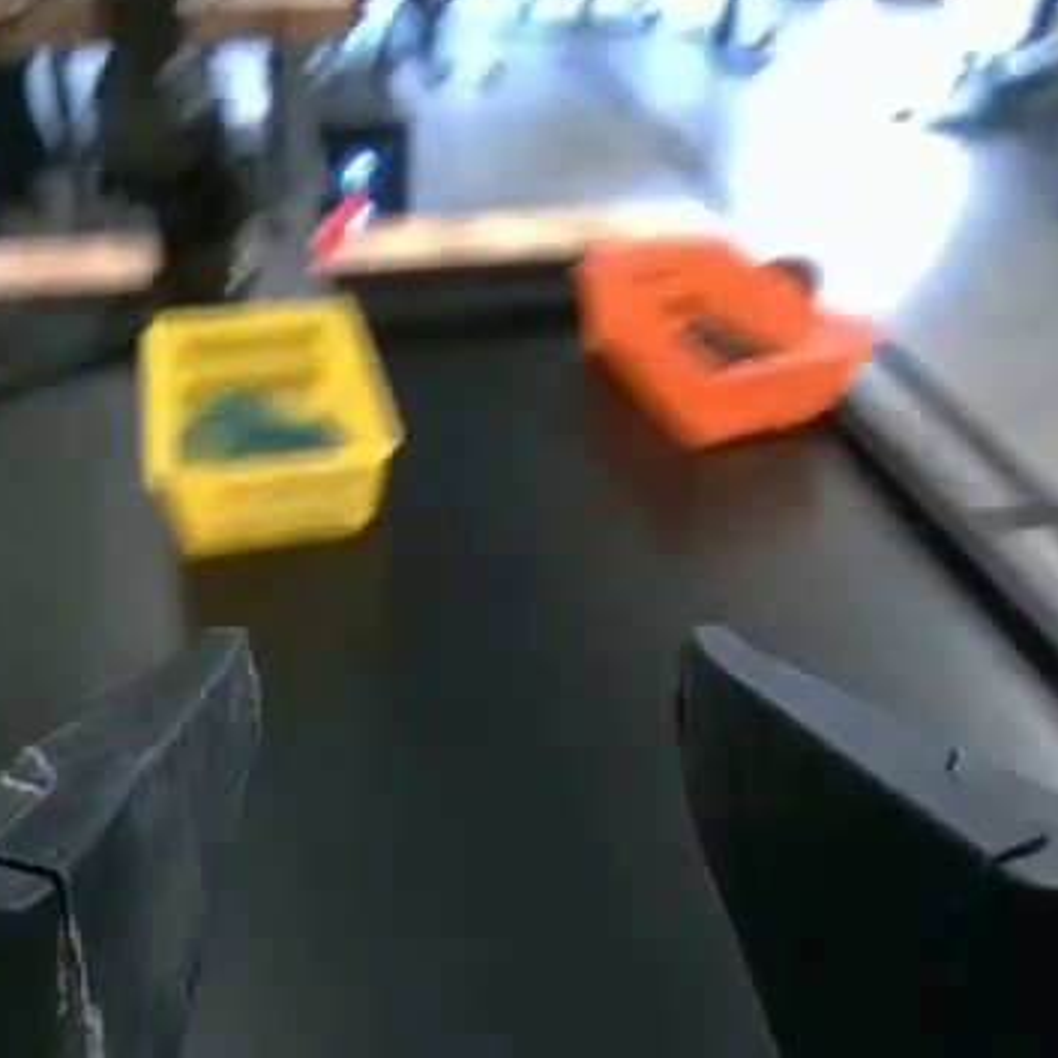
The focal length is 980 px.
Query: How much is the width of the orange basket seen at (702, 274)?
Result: 17.4 cm
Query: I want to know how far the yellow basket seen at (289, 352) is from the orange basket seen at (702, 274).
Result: 28.5 cm
